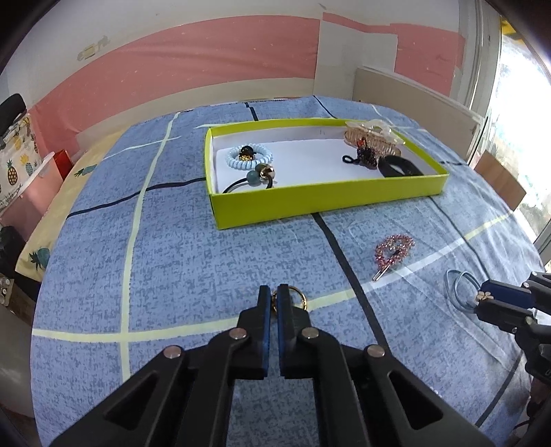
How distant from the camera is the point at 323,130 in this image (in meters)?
0.273

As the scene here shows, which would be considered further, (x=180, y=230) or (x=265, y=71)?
(x=265, y=71)

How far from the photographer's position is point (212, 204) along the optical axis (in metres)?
0.144

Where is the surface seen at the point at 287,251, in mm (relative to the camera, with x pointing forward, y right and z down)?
(152, 10, 11)

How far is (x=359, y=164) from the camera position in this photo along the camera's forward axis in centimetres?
23.5

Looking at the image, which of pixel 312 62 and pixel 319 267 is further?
pixel 312 62

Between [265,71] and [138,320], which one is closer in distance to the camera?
[138,320]

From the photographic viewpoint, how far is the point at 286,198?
0.156 meters

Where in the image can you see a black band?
[397,167]

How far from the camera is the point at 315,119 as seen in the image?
0.259 metres

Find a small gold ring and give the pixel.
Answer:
[297, 299]

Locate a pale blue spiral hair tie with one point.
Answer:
[248,157]

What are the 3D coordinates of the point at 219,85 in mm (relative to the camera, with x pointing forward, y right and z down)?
(1036, -325, -929)

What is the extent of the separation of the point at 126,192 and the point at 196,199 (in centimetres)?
10.1

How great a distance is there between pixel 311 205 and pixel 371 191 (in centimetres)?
5.9

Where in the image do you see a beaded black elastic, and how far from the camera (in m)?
(255, 178), 0.193 m

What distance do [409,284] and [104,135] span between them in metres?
1.704

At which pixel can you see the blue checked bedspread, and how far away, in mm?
[193,268], 141 mm

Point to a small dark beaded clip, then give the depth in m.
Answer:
[364, 155], 0.223 m

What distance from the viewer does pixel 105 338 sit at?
0.100 meters

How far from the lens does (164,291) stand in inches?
5.06

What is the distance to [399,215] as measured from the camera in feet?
0.598

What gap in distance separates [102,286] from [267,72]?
1.398m
